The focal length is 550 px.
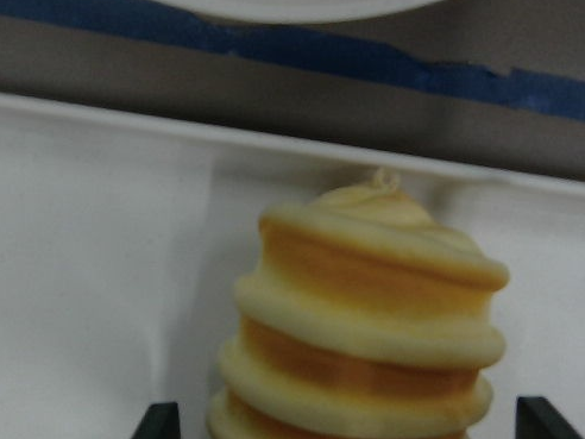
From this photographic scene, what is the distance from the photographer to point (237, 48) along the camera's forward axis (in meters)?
0.139

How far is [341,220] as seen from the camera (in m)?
0.113

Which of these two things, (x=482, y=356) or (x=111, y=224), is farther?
(x=111, y=224)

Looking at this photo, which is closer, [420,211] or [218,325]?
[420,211]

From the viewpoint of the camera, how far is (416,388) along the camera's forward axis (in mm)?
113

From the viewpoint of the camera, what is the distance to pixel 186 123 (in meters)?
0.134

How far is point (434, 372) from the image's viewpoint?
0.113 m

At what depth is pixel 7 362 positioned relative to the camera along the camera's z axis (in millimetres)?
155

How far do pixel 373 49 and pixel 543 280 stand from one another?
0.078 meters

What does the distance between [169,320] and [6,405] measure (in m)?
0.053

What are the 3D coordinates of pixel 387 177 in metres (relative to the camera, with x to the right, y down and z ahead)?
(0.023, -0.010, 0.132)

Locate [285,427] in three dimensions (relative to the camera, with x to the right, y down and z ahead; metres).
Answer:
(-0.001, 0.044, 0.117)

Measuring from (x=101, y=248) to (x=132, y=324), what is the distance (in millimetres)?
23

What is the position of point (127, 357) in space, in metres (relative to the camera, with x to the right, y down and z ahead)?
(-0.046, 0.038, 0.155)

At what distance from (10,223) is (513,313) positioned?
13.8 cm

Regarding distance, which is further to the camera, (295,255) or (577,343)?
(577,343)

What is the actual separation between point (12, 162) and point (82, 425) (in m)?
0.076

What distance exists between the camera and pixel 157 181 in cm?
14.5

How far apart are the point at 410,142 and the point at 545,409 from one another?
7.4 cm

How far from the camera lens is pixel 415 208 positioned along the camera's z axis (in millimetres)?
123

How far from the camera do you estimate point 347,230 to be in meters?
0.111
